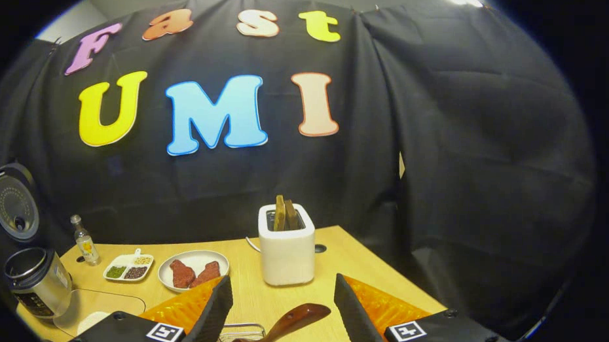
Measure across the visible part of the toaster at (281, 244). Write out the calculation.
Physical span ≈ 11.8 cm
Edges: (260, 245), (314, 243)
Span in the image = √((314 − 260)² + (245 − 243)²) = 54 px
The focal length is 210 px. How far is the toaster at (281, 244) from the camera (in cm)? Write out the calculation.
Depth = focal length × physical span ÷ span in the image = 210 × 11.8 ÷ 54 = 45.9 cm
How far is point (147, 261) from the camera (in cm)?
53.0
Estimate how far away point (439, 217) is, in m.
0.678
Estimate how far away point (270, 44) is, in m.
0.663
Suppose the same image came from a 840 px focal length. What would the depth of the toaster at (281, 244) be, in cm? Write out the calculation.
Depth = focal length × physical span ÷ span in the image = 840 × 11.8 ÷ 54 = 183.6 cm
